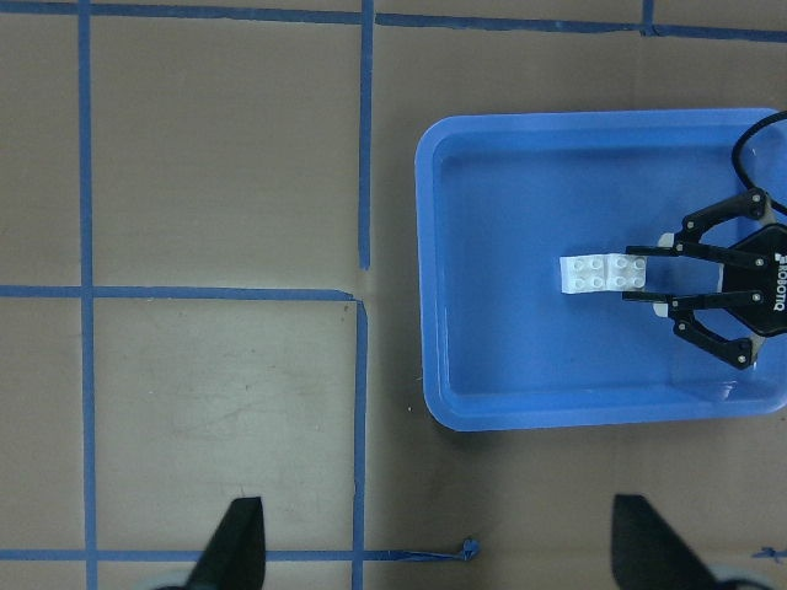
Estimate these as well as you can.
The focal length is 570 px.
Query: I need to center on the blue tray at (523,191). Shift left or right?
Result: right
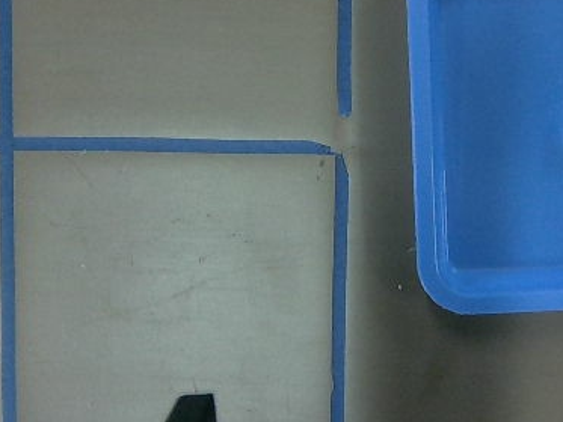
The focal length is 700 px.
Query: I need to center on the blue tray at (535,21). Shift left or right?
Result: right
